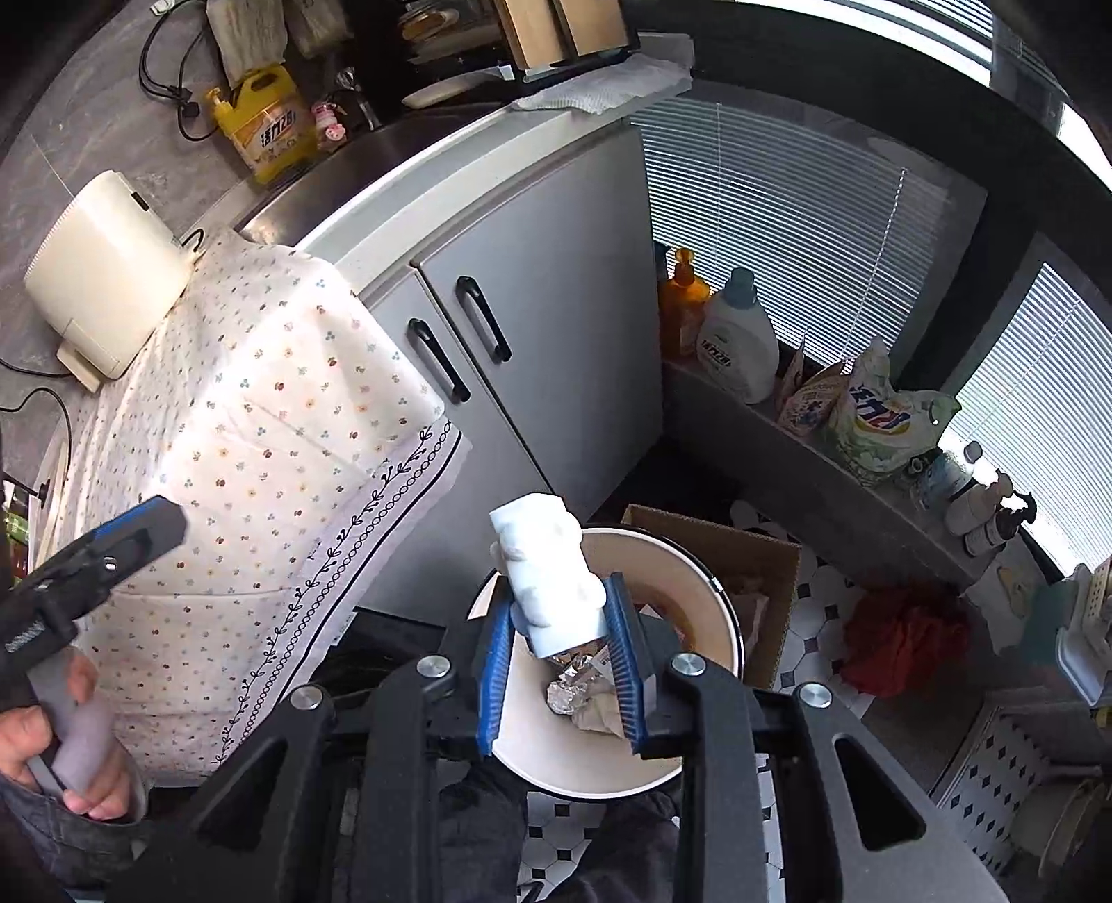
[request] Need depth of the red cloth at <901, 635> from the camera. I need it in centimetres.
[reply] Approximately 60 cm.
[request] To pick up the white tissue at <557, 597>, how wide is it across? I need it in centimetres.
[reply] Approximately 2 cm.
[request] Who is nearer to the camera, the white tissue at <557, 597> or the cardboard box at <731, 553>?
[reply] The white tissue.
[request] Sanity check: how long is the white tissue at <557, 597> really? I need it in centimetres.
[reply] Approximately 4 cm.
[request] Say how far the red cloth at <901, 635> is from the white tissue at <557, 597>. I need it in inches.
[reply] Approximately 35 in.
